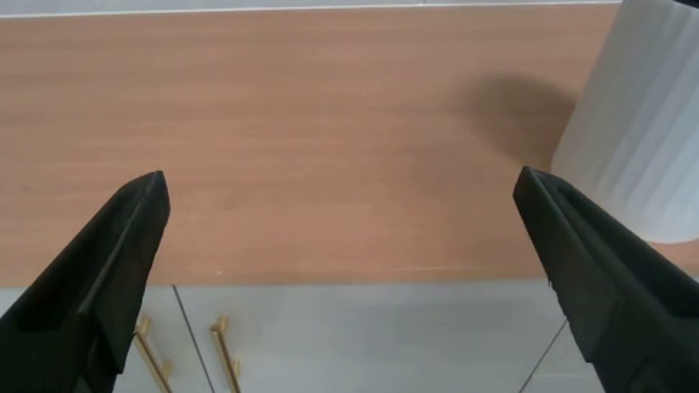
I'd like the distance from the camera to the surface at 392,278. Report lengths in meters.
I'd estimate 0.406m.
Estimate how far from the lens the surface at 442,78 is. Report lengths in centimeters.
It's 66.6cm away.
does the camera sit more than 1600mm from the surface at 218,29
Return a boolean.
False
